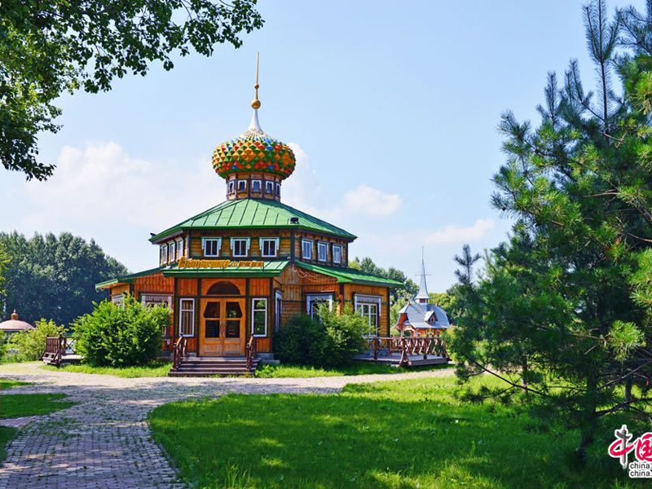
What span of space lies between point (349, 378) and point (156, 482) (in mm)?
12967

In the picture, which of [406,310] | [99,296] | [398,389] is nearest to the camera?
[398,389]

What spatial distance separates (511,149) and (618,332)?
8.70 feet

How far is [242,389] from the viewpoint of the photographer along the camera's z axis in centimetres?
1544

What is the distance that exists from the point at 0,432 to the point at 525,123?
31.3ft

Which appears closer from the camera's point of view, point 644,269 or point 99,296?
point 644,269

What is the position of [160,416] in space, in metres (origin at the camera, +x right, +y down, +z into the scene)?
(-3.24, 3.38, 10.57)

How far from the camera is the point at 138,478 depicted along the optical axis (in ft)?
21.2

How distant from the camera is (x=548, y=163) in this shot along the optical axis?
6584 mm

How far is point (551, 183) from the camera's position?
6.77 m

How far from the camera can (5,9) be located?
8484 millimetres

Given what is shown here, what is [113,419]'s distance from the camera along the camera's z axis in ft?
34.8

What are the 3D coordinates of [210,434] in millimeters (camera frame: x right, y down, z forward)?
(-1881, 3105, 8781)

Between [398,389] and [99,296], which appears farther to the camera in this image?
[99,296]

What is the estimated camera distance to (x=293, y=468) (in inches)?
271

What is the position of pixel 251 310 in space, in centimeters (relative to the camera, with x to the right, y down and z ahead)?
(-300, 268, 2166)

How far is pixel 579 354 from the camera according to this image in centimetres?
558

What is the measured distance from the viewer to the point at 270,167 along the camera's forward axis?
2893 cm

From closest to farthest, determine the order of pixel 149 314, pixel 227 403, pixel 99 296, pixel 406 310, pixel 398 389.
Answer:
pixel 227 403 < pixel 398 389 < pixel 149 314 < pixel 406 310 < pixel 99 296

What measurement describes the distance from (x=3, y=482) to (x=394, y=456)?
4857 mm

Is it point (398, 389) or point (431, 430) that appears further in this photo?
point (398, 389)

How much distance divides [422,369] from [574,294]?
16721 mm

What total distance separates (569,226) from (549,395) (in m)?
1.87
